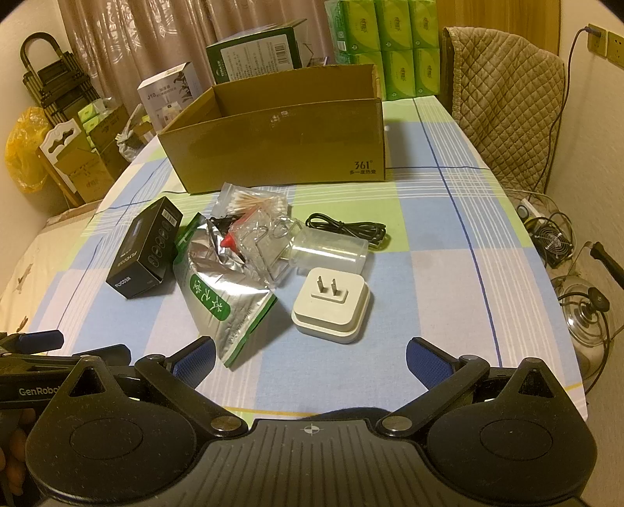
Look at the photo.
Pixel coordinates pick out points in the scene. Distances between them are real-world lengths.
**Length of the straight line joining point (419,434) and point (476,455)?**
16 millimeters

**Check whether the camera can see a cardboard box. True or false?**
true

